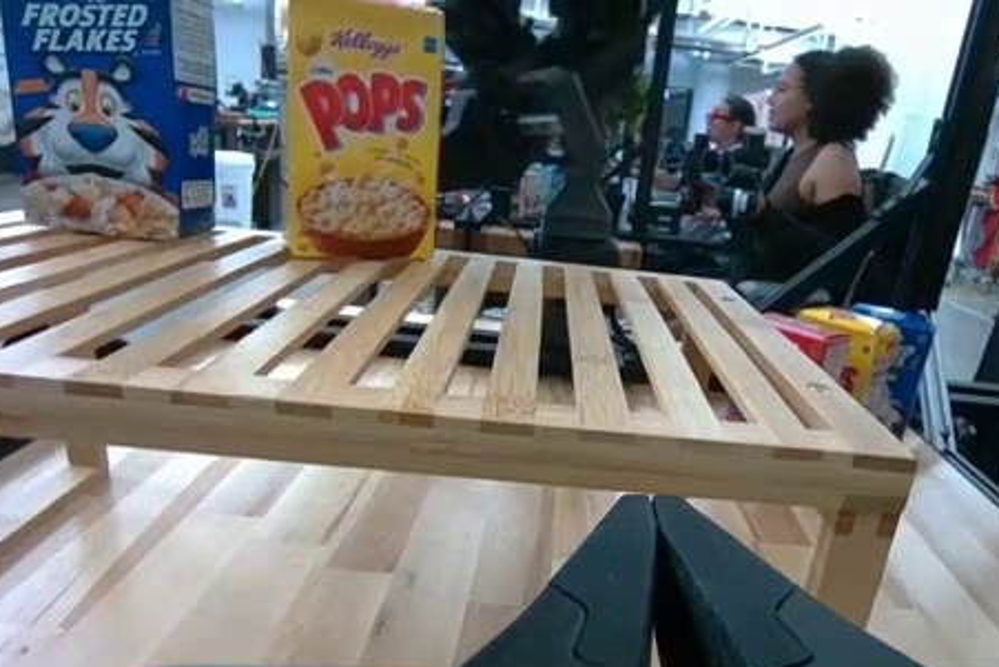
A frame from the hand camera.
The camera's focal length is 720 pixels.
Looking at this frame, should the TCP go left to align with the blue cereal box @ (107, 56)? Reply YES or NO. YES
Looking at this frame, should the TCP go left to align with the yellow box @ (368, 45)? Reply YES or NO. YES
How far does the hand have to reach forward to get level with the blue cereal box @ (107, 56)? About 0.260 m
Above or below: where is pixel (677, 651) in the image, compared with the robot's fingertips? Below
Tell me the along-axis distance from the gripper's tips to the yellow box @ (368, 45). About 0.266 m
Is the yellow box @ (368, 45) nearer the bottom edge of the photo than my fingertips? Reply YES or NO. NO
